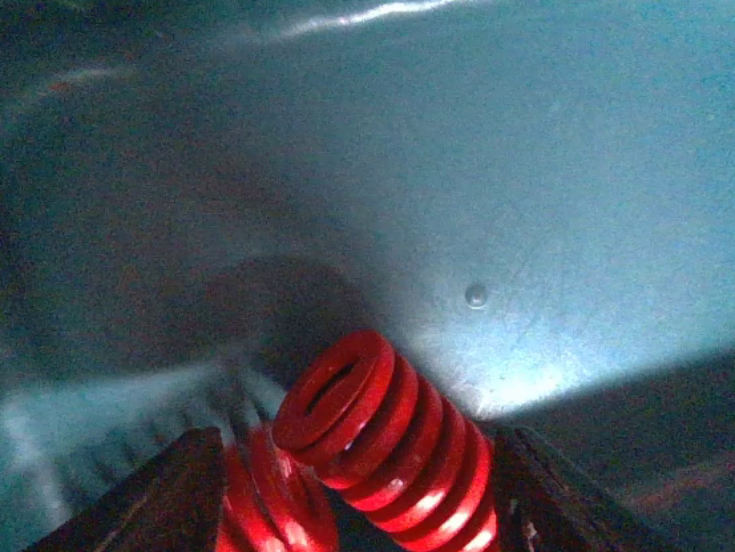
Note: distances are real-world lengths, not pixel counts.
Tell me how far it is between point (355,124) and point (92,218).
about 0.057 m
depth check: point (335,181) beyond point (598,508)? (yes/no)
yes
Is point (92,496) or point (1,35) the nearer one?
point (1,35)
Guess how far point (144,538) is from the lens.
about 0.061 m
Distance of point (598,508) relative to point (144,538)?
about 0.054 m
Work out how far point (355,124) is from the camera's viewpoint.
about 0.109 m
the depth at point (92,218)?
about 0.102 m
